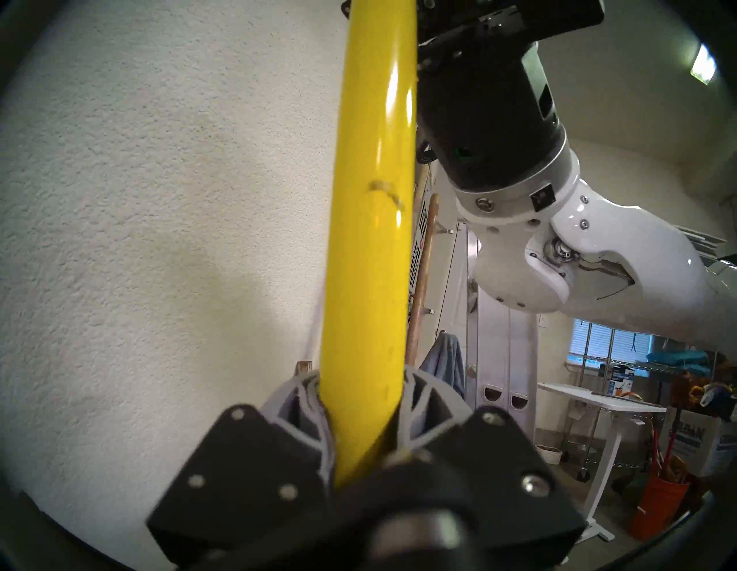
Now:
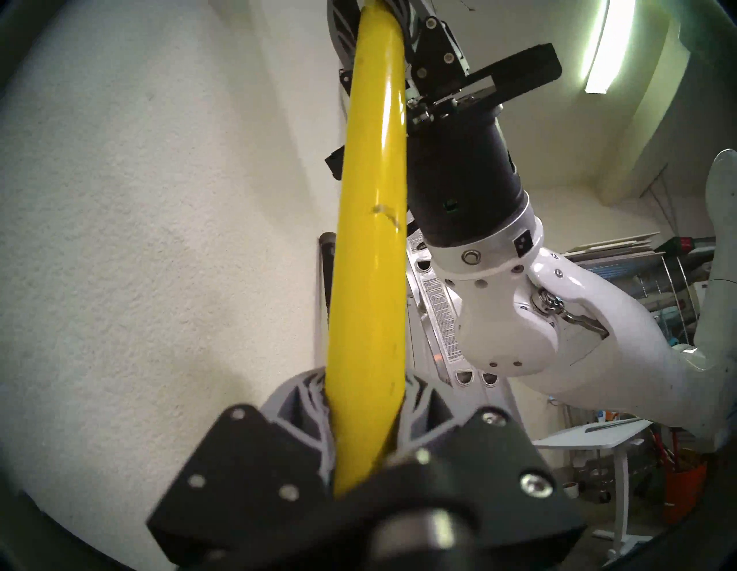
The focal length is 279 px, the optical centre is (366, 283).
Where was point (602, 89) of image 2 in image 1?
[703, 79]
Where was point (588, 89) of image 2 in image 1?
[692, 72]
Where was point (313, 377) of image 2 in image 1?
on the gripper
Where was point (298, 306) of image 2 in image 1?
hidden
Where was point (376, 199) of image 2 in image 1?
moved
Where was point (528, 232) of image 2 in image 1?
moved
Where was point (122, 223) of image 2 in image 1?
out of view
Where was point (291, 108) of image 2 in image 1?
out of view
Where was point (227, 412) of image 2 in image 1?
on the gripper
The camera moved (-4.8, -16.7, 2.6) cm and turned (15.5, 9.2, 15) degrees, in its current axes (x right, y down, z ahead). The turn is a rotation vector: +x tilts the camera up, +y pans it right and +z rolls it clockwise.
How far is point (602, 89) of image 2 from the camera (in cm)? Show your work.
In image 1: (703, 79)
Lens distortion: too large to triangulate
Depth ≈ 187.2 cm
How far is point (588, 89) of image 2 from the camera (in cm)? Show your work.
In image 1: (692, 72)
Lens distortion: too large to triangulate
Depth ≈ 191.4 cm
